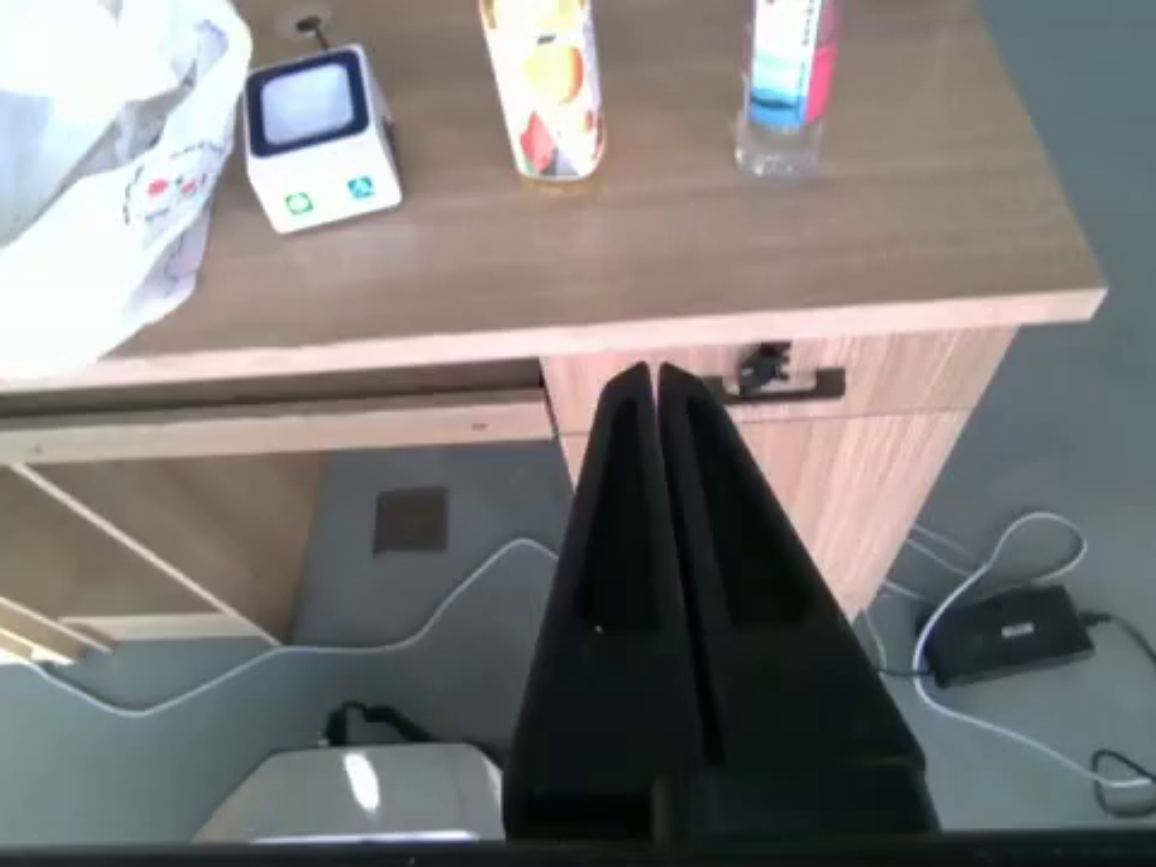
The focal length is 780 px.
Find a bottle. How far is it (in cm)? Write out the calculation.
Position in the image: (793, 49)
Endpoints: (745, 80), (829, 92)
Apparent span = sqrt((829 - 745)^2 + (92 - 80)^2) = 85 px
Actual span ≈ 5.3 cm
Depth = focal length * actual span / apparent span = 780 * 5.3 / 85 = 48.6 cm
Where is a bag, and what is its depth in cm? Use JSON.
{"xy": [102, 119], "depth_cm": 63.5}
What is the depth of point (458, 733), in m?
1.07
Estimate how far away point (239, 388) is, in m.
0.61
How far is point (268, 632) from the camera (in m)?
1.12
